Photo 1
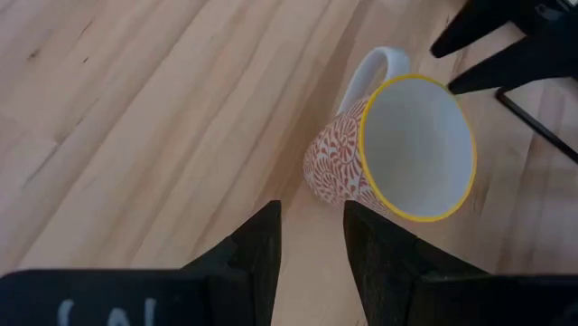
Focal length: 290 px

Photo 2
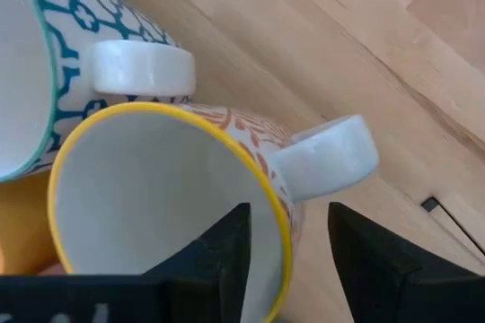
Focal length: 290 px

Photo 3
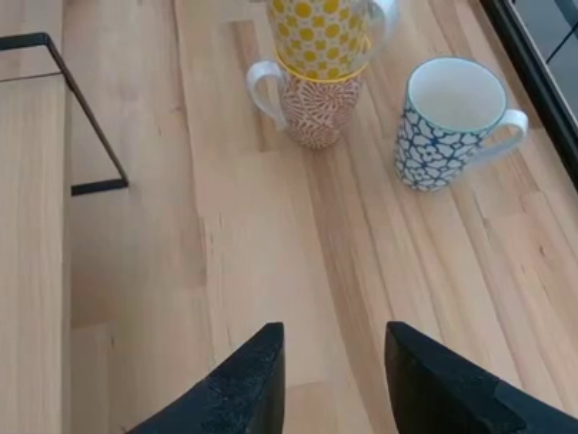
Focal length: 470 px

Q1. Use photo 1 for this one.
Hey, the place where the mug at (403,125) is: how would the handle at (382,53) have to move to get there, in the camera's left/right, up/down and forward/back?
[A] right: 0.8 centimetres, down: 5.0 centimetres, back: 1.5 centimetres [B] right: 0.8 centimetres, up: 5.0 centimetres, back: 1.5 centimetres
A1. A

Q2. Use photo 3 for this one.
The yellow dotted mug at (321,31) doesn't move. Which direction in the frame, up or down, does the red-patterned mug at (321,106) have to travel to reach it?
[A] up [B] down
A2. A

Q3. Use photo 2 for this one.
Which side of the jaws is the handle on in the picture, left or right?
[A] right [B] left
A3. B

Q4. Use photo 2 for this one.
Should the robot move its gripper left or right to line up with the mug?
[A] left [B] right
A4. A

